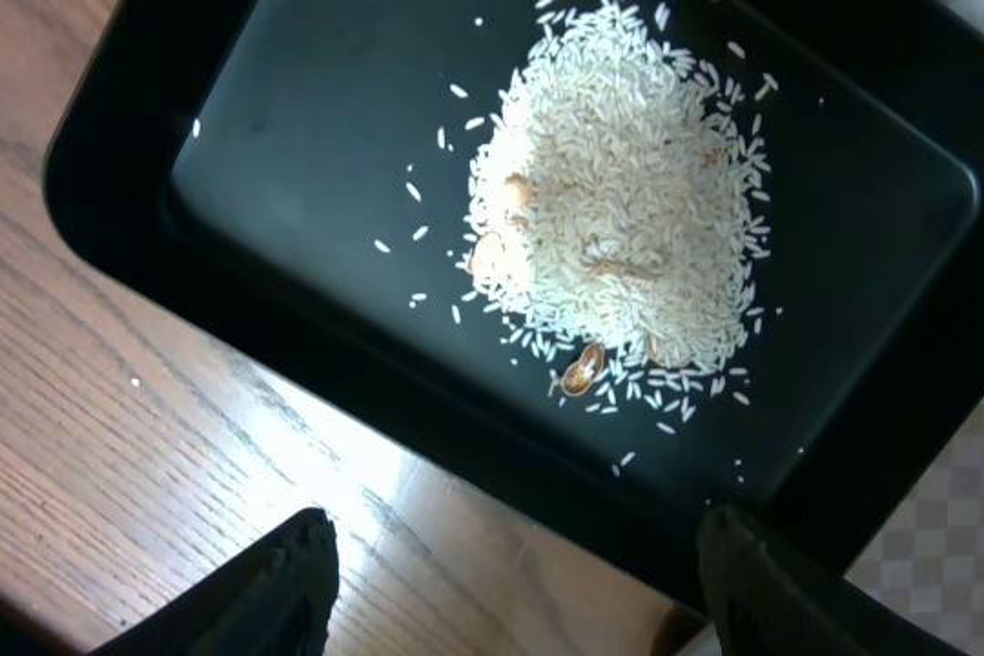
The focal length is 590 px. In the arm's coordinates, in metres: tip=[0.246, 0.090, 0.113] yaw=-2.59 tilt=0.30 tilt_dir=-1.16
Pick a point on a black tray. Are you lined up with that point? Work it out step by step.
Black tray: at (930, 210)
Going straight down, the gripper lands at: (498, 369)
Offset right in the image ≈ 0.153 m
Offset up in the image ≈ 0.060 m
Image right, in the arm's axes = (cos(yaw), sin(yaw)) = (cos(-2.59), sin(-2.59)) = (-0.852, -0.524)
Image up, in the arm's axes = (-sin(yaw), cos(yaw)) = (0.524, -0.852)
Move = offset right × image right + offset up × image up = 0.153 × (-0.852, -0.524) + 0.060 × (0.524, -0.852) = (-0.099, -0.131) m
New position = tip + move = (0.246, 0.090) + (-0.099, -0.131) = (0.147, -0.041) m
Distance to move = √((-0.099)² + (-0.131)²) = 0.164 m
Lined up (within 0.02 m)? 0.164 ≥ 0.02, so no
